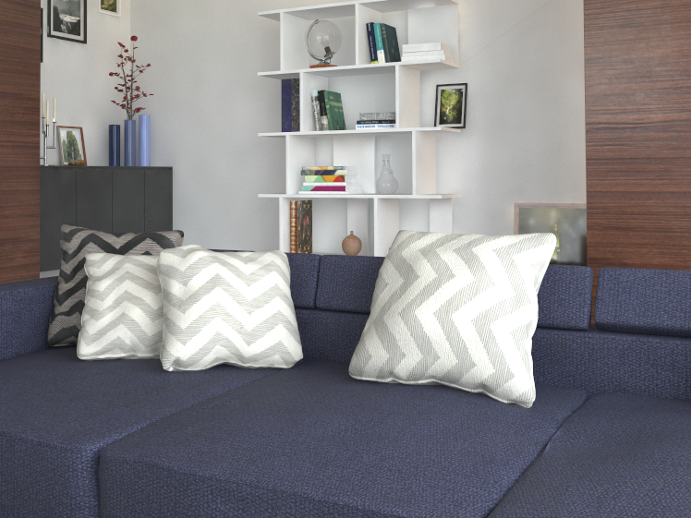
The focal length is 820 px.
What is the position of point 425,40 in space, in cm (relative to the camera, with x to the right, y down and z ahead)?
(45, -123, 450)

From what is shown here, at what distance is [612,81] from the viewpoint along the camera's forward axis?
2976 millimetres

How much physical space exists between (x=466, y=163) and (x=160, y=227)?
6.89 feet

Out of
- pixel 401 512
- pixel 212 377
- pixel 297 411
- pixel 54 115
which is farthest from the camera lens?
pixel 54 115

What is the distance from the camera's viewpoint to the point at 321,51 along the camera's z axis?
4.54 metres

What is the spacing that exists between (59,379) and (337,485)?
100 centimetres

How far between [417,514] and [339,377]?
31.9 inches

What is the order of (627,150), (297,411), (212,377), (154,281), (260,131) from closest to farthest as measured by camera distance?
(297,411) < (212,377) < (154,281) < (627,150) < (260,131)

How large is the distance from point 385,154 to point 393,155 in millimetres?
54

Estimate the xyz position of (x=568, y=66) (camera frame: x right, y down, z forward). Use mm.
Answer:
(1170, -1007, 4173)

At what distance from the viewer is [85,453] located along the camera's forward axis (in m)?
1.78

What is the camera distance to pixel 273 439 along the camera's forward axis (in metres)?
1.74

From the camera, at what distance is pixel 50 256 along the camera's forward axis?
15.0ft

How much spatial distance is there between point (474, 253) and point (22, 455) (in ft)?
3.81

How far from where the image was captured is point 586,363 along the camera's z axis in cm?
214

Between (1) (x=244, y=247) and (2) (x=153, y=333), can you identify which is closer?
(2) (x=153, y=333)

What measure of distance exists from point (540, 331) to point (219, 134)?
11.5 feet

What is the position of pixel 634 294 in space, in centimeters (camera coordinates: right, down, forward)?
(75, 9, 213)

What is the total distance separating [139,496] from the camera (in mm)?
1706

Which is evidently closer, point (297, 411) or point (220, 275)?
point (297, 411)

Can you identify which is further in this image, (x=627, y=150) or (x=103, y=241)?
(x=627, y=150)

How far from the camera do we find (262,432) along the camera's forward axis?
5.81 feet

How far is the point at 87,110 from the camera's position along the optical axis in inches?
207
